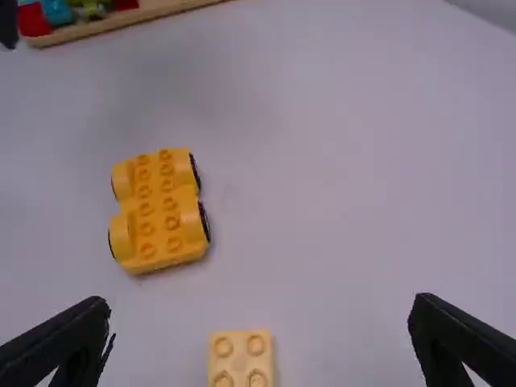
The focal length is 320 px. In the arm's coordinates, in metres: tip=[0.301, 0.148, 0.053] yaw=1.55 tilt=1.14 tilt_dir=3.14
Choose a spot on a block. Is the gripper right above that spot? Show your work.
Block: pixel (240, 359)
Going straight down, the gripper lands at: (269, 365)
Offset right in the image ≈ -0.014 m
Offset up in the image ≈ 0.003 m
Image right, in the arm's axes = (cos(yaw), sin(yaw)) = (cos(1.55), sin(1.55)) = (0.021, 1.000)
Image up, in the arm's axes = (-sin(yaw), cos(yaw)) = (-1.000, 0.021)
Move = offset right × image right + offset up × image up = -0.014 × (0.021, 1.000) + 0.003 × (-1.000, 0.021) = (-0.003, -0.014) m
Target = tip + move = (0.301, 0.148) + (-0.003, -0.014) = (0.298, 0.134) m
Distance to move = √((-0.003)² + (-0.014)²) = 0.014 m
Lined up (within 0.02 m)? 0.014 < 0.02, so yes
